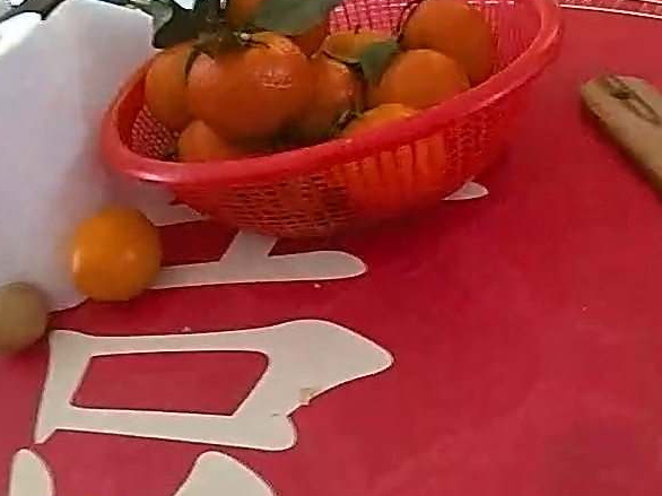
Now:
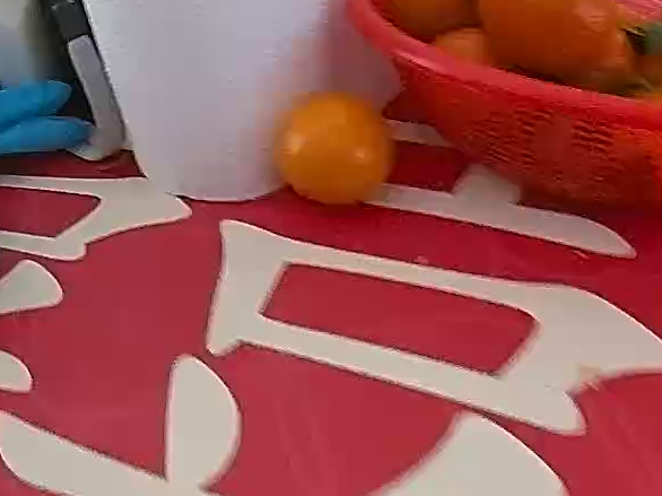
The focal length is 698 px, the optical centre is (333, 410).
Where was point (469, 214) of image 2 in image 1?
[228, 276]
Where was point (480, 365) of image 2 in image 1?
[221, 408]
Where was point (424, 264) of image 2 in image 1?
[188, 332]
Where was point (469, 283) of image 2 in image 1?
[221, 338]
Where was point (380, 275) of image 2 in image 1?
[155, 350]
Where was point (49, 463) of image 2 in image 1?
out of view
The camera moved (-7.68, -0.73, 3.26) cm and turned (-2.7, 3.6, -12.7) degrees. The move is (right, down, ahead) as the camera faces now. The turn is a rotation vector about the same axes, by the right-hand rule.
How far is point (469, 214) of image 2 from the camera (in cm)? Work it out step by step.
Same point in image 1: (228, 276)
Lens distortion: too large to triangulate
Estimated depth ≈ 19.5 cm
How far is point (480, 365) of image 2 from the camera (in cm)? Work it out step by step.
Same point in image 1: (221, 408)
Lens distortion: small
Corrected for the turn = (221, 408) rotated by (2.7, -3.6, 12.7) degrees = (182, 345)
Parallax in x = 182 - 480 = -298 px
Pixels from centre = 182 - 333 = -151 px
Depth = (focal length * move right - pixels from centre * move ahead) / parallax = (698 * (-7.68) - (-151) * 3.26) / (-298) = (-5360.64 - (-492.26)) / (-298) = -4868.38 / (-298) = 16.3 cm
